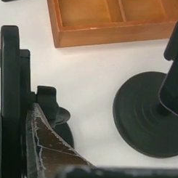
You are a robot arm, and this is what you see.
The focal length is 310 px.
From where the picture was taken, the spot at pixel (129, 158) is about 41 cm away.
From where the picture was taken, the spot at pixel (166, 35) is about 47 cm away.
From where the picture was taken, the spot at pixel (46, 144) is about 9 cm away.
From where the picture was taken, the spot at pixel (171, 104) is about 28 cm away.
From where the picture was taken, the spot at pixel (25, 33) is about 44 cm away.
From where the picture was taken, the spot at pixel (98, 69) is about 44 cm away.
